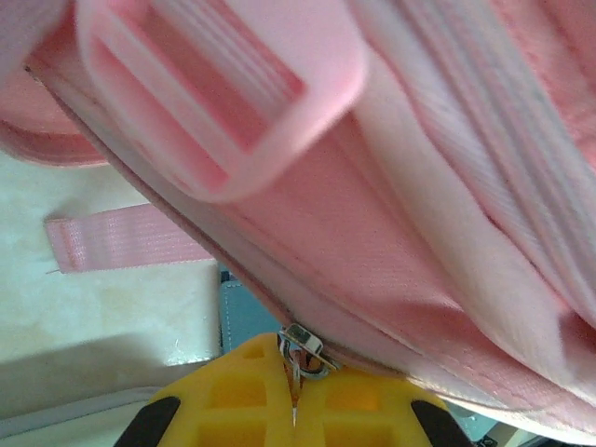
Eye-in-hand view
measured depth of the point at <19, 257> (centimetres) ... 17.1
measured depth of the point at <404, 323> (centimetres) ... 7.1
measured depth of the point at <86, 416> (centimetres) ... 16.2
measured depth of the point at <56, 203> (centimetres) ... 17.6
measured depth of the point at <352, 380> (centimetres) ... 7.2
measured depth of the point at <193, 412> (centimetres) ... 6.0
